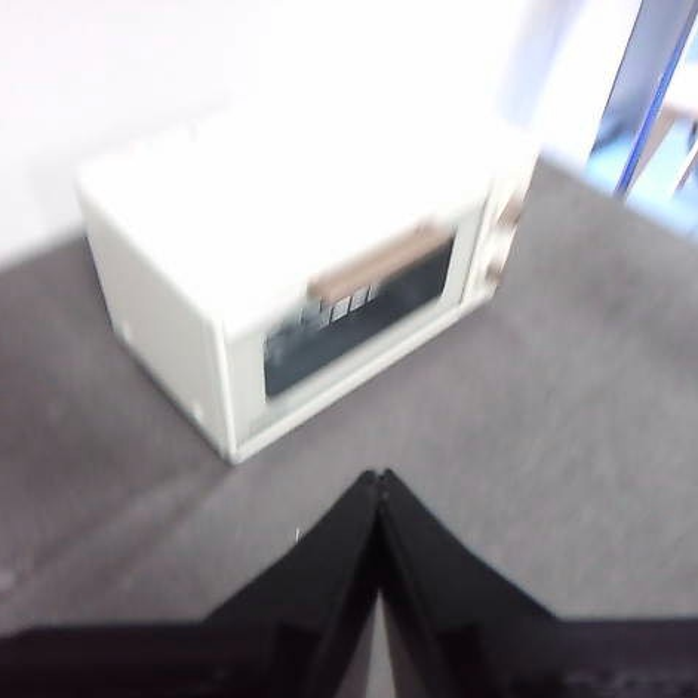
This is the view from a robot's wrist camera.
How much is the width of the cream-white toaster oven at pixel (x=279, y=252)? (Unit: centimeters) 28.4 cm.
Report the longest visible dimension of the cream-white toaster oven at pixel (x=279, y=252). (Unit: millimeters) 402 mm.
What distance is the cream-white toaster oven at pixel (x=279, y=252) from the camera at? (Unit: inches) 20.1 in.
